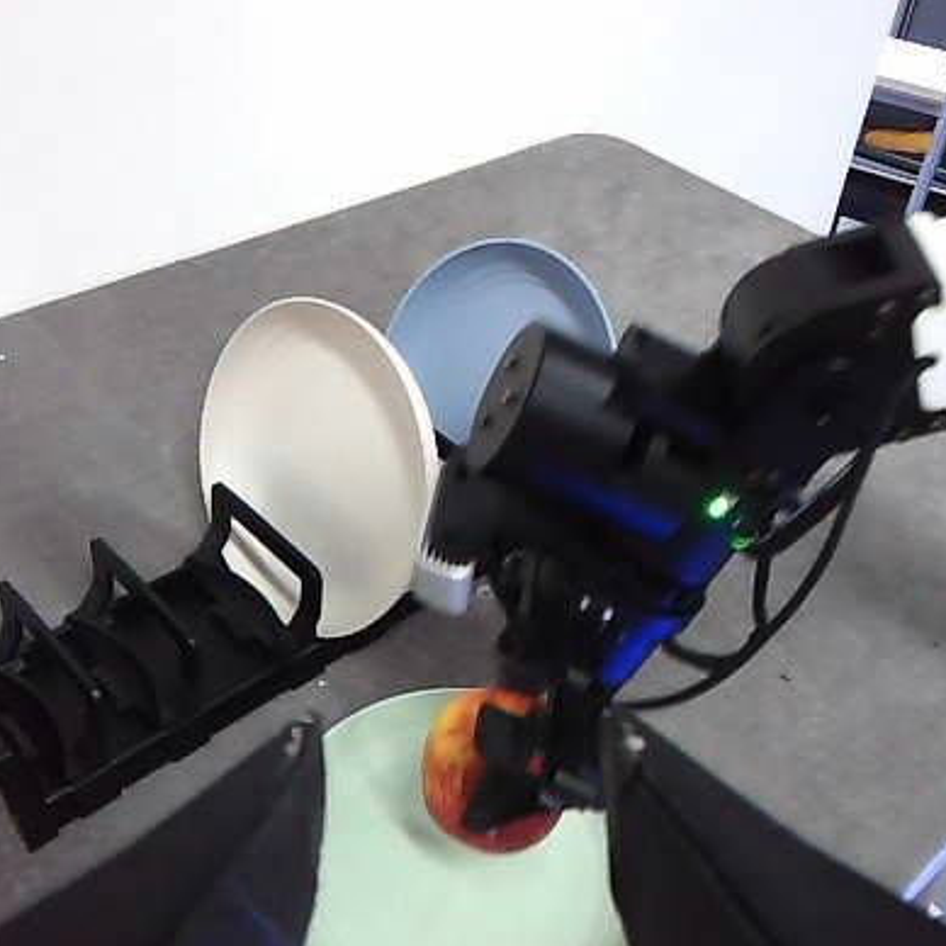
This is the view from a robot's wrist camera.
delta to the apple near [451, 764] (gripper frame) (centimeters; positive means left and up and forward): 0.7, -21.9, 33.7
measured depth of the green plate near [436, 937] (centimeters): 54.5
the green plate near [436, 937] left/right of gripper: left
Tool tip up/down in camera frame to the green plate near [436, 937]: down
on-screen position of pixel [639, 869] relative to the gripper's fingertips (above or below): below
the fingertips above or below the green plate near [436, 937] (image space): above
